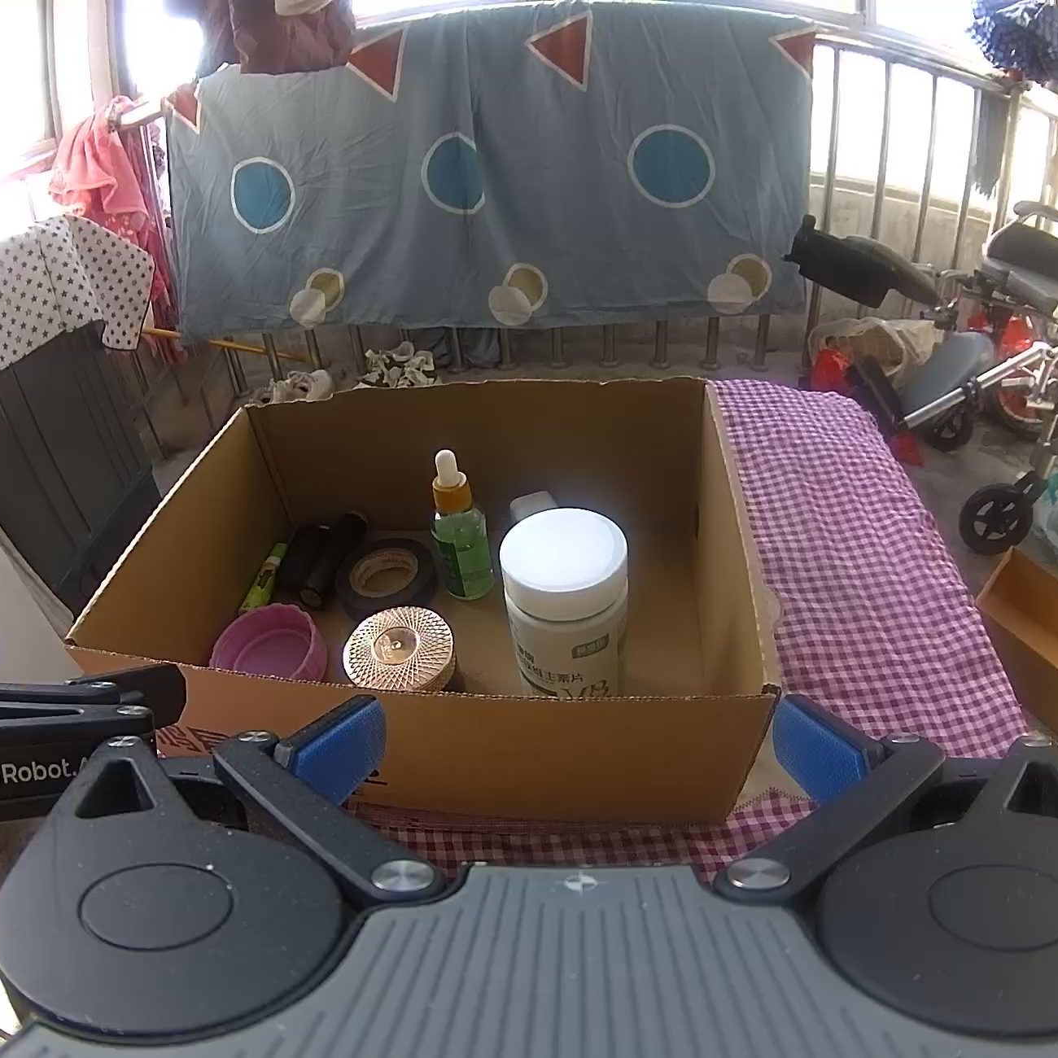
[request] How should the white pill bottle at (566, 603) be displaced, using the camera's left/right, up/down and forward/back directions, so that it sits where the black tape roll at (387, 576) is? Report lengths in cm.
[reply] Left 11.8 cm, up 0.5 cm, forward 14.9 cm
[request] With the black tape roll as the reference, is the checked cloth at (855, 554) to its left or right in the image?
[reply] Right
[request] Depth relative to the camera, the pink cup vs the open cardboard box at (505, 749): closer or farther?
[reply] Farther
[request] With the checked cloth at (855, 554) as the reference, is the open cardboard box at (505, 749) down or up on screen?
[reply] Down
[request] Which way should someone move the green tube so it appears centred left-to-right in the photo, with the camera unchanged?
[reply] Right
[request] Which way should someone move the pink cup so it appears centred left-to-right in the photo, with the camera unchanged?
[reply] Right
